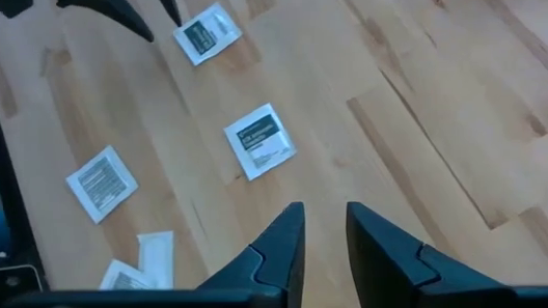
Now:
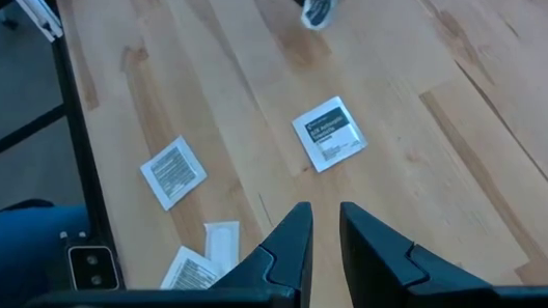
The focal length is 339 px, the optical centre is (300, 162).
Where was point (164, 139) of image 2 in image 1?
[92, 149]
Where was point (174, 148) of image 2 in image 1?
[103, 159]
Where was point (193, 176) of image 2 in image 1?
[124, 187]
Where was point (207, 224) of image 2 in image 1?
[139, 235]
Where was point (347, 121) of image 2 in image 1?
[277, 129]
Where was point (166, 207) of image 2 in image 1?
[96, 220]
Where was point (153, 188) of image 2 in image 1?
[81, 200]
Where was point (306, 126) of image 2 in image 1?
[238, 133]
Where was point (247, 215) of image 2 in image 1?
[181, 224]
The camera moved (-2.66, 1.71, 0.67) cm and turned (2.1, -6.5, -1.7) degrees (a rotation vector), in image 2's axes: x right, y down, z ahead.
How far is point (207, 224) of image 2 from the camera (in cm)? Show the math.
Match in image 1: (139, 235)
Lens distortion: small
With the camera's turn undone = (139, 235) rotated by (-2.1, 6.5, 1.7) degrees = (181, 240)
Disparity in x = 181 - 207 = -26 px
Pixels from centre = 181 - 300 = -119 px
Depth = (focal length * move right - pixels from centre * move ahead) / disparity = (339 * (-2.66) - (-119) * 0.67) / (-26) = (-901.74 - (-79.73)) / (-26) = -822.01 / (-26) = 31.6 cm
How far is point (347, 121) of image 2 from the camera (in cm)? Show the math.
Match in image 1: (277, 129)
Lens distortion: small
With the camera's turn undone = (277, 129) rotated by (-2.1, 6.5, 1.7) degrees = (316, 141)
Disparity in x = 316 - 347 = -31 px
Pixels from centre = 316 - 300 = 16 px
Depth = (focal length * move right - pixels from centre * move ahead) / disparity = (339 * (-2.66) - 16 * 0.67) / (-31) = (-901.74 - 10.72) / (-31) = -912.46 / (-31) = 29.4 cm
